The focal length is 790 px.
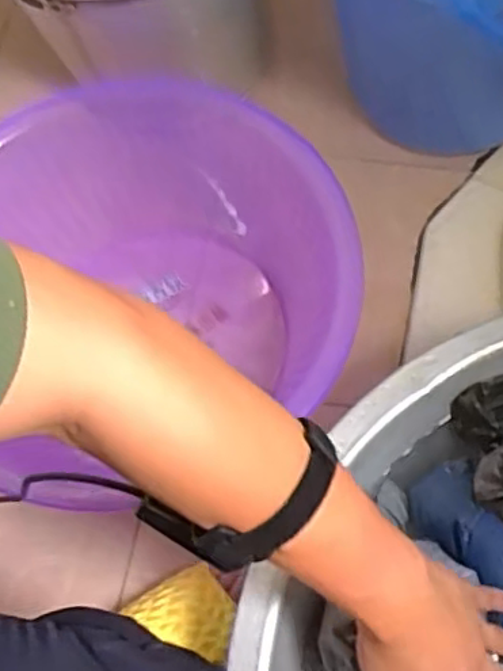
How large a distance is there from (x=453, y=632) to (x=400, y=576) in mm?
77

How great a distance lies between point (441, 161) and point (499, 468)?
451 mm

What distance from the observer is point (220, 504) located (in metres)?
0.37

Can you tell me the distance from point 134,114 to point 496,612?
0.58 m

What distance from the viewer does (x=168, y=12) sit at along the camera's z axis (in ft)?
2.59

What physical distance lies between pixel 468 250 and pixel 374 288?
0.12 m

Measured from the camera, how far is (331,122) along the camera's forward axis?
93.9 cm

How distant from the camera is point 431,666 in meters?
0.47

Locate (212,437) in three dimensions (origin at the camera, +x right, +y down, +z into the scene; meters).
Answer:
(-0.016, 0.046, 0.354)

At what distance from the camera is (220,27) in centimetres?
85.1

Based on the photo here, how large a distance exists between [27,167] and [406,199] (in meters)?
0.40

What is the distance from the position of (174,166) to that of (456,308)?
13.16 inches

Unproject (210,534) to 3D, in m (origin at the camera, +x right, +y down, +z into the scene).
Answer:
(-0.019, 0.101, 0.395)

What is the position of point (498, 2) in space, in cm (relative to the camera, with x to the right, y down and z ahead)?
(20.3, -26.7, 65.3)

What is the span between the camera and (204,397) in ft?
1.16

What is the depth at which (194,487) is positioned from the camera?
364 millimetres

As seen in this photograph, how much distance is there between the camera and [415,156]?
927 millimetres

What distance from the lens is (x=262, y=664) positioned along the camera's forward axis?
1.774 ft
